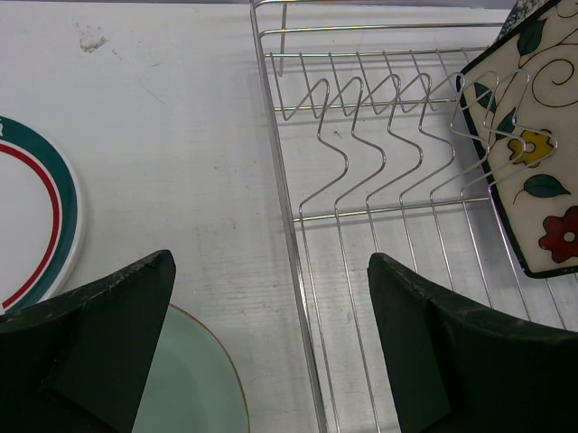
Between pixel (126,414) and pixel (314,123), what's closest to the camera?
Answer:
pixel (126,414)
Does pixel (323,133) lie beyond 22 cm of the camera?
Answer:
yes
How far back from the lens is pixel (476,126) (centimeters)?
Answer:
around 34.0 cm
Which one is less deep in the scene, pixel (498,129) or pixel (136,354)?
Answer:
pixel (136,354)
